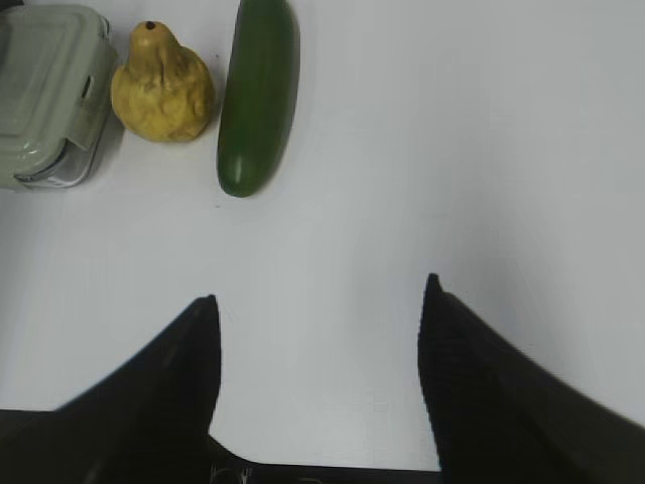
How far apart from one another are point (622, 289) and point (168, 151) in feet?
1.051

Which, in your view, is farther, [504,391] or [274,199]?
[274,199]

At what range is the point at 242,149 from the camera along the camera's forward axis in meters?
0.328

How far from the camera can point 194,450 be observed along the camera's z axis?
3.88 inches

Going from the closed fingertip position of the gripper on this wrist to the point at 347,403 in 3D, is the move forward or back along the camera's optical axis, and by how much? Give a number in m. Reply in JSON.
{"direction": "forward", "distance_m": 0.174}

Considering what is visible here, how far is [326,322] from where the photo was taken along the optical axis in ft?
1.029

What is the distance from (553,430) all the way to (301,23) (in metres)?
0.390

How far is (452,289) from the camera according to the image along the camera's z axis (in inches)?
12.13

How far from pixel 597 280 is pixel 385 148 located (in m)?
0.157

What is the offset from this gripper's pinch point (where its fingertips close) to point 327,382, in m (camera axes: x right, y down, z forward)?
(0.003, 0.071, 0.180)

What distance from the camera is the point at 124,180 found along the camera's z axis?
0.377 meters

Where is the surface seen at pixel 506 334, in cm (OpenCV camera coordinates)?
(10.7, 6.5, 29.4)

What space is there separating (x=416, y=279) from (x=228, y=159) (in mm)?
146

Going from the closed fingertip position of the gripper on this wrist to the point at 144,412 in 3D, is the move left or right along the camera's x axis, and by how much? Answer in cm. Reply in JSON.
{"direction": "left", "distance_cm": 2.5}

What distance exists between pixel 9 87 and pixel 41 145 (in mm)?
63

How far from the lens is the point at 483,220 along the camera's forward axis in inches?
12.61

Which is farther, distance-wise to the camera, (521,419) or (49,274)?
(49,274)

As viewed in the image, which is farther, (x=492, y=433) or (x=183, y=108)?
(x=183, y=108)

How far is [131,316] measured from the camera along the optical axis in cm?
33.7

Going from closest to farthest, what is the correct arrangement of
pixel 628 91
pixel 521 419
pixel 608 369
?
pixel 521 419 → pixel 608 369 → pixel 628 91

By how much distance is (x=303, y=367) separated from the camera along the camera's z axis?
1.006ft

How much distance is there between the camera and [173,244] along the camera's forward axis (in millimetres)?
351

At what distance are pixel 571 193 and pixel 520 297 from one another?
0.078 metres

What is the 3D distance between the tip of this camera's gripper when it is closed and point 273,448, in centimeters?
20.5

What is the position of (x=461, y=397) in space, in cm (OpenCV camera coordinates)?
(2.6, 3.3, 9.4)

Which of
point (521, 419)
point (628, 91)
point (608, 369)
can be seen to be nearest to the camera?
point (521, 419)

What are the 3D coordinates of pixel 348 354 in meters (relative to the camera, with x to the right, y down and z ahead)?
(0.014, 0.080, 0.305)
